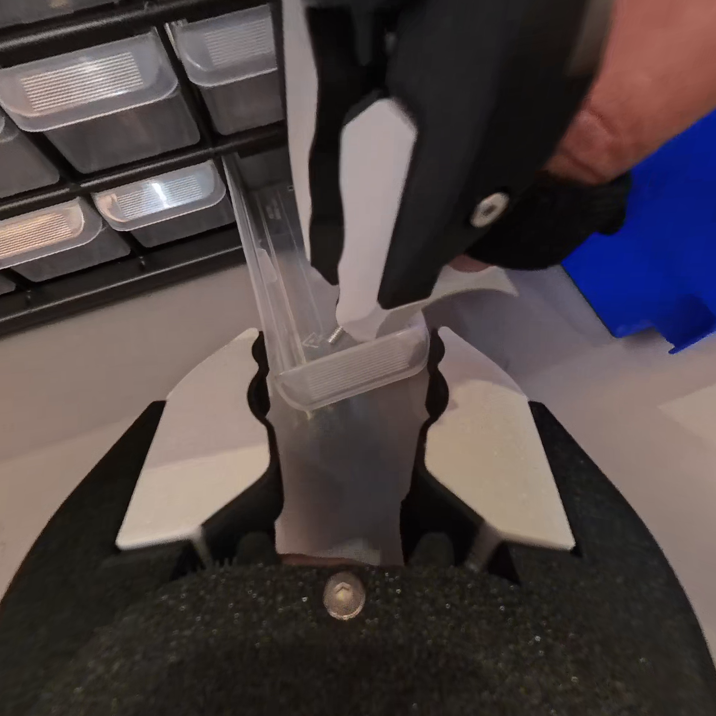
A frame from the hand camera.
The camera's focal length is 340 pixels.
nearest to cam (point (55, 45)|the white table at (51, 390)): Point (55, 45)
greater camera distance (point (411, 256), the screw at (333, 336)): The screw at (333, 336)
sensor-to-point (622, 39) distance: 1.9 inches
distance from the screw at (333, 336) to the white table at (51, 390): 6.0 inches
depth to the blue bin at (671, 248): 5.2 inches
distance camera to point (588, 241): 6.7 inches
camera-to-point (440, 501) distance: 2.7 inches
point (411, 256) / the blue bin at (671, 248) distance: 5.1 inches
